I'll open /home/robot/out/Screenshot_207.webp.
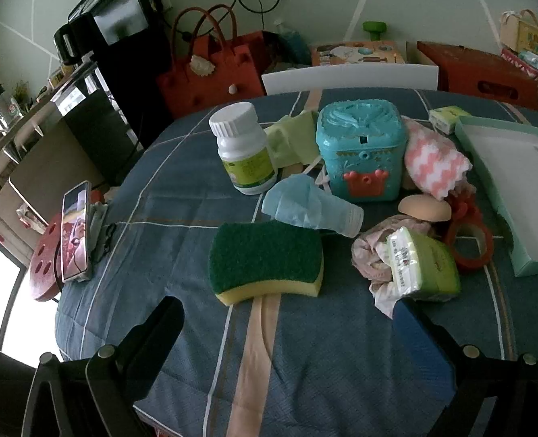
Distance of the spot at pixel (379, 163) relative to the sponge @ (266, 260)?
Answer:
about 0.126 m
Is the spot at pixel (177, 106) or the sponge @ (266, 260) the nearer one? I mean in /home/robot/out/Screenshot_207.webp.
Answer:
the sponge @ (266, 260)
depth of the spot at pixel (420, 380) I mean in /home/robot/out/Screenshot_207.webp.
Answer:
about 0.122 m
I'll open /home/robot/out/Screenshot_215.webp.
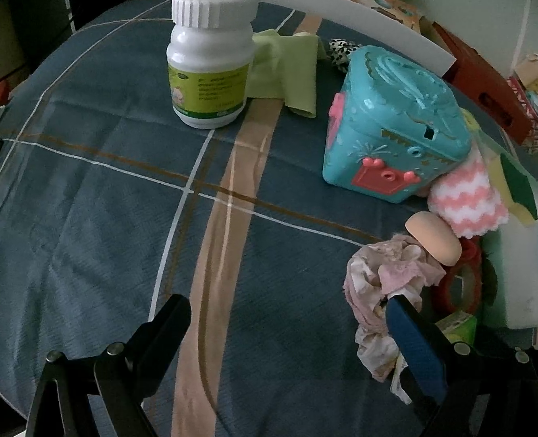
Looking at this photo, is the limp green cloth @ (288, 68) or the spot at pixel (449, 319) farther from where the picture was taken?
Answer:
the limp green cloth @ (288, 68)
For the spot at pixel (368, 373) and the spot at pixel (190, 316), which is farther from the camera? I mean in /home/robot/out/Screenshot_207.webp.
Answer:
the spot at pixel (190, 316)
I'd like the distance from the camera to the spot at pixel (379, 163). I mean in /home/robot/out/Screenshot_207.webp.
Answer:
about 0.192 m
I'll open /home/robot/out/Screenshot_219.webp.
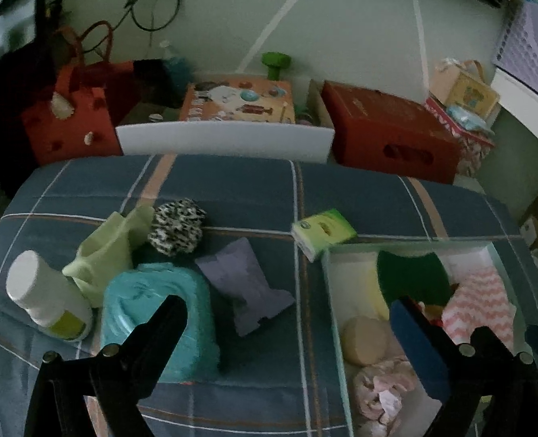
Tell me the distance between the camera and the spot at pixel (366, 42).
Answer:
about 0.504 m
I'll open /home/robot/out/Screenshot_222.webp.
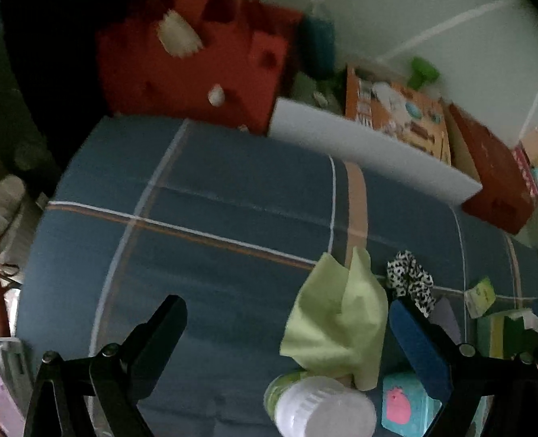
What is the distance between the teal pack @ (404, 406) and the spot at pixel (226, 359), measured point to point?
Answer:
about 0.167 m
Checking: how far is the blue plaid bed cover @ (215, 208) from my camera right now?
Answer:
about 0.244 m
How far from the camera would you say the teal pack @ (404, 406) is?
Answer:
about 0.146 m
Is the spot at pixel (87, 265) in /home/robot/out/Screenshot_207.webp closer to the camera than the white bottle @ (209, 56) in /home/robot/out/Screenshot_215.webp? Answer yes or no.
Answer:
no
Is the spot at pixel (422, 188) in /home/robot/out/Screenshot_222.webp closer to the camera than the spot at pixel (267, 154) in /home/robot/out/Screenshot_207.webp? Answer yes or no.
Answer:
no
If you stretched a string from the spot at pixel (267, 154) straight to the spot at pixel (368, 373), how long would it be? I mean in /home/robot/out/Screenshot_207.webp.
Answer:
about 0.231 m
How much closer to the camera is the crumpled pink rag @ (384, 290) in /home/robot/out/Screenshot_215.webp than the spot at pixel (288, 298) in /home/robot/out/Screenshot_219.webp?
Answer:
0.099 m
